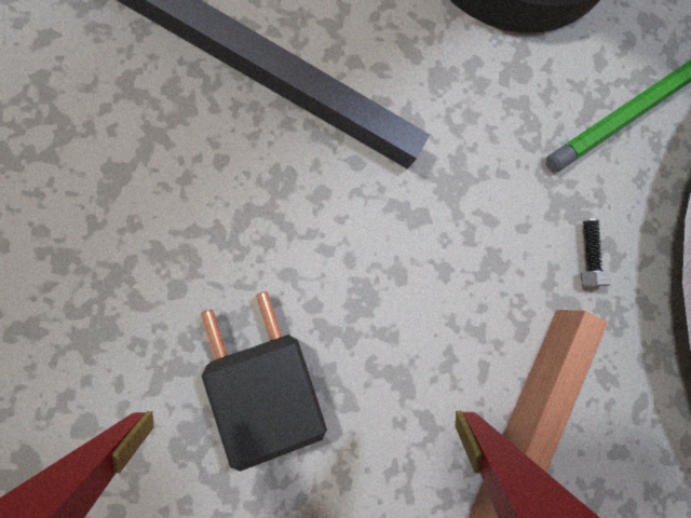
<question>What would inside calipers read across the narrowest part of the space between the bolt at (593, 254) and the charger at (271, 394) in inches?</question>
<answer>4</answer>
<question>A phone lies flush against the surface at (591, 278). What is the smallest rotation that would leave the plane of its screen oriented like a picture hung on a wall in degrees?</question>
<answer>31</answer>
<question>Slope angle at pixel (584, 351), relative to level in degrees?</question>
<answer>0</answer>
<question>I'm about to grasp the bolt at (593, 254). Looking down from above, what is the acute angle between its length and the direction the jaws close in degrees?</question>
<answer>88</answer>
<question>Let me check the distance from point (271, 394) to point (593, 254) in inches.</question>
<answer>5</answer>
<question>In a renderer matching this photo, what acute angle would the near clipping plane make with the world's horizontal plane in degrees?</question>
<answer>9</answer>
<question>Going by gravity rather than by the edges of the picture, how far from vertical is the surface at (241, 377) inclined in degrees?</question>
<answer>90</answer>
